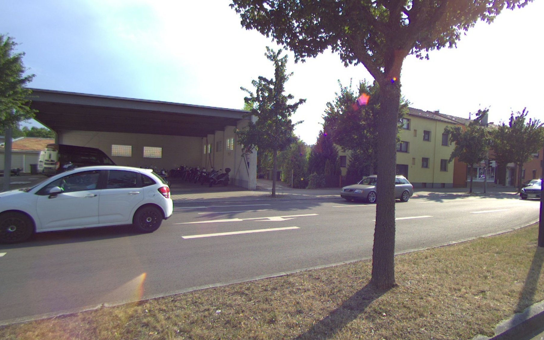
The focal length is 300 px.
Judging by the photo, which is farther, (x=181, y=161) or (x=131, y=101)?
(x=181, y=161)

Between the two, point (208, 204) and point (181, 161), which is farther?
point (181, 161)

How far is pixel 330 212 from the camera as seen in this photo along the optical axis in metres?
10.6

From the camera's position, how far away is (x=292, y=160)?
1035 inches

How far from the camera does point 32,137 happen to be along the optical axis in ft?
125

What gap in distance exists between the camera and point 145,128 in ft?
104

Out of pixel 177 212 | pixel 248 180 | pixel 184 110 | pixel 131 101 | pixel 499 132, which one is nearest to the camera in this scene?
pixel 177 212

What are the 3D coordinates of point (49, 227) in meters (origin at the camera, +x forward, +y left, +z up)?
(6.04, 4.54, -1.13)

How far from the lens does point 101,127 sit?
29.5m

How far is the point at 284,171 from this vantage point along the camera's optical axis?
26527 mm

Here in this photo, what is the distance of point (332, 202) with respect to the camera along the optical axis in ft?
46.8

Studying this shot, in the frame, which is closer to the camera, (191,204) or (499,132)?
(191,204)

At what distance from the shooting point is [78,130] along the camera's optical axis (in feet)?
105

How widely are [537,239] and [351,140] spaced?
48.2ft

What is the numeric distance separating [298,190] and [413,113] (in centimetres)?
1737

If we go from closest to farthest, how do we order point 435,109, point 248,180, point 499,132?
point 248,180 → point 499,132 → point 435,109

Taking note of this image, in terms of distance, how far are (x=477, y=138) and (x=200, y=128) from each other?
1038 inches

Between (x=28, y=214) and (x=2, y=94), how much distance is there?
8694 mm

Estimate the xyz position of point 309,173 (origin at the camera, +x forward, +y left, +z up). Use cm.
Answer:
(2335, -294, -28)

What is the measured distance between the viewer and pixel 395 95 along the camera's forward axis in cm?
327

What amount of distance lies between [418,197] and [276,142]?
9781mm

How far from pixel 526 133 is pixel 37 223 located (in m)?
40.4

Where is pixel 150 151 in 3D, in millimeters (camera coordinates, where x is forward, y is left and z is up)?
(35321, 14452, 2176)
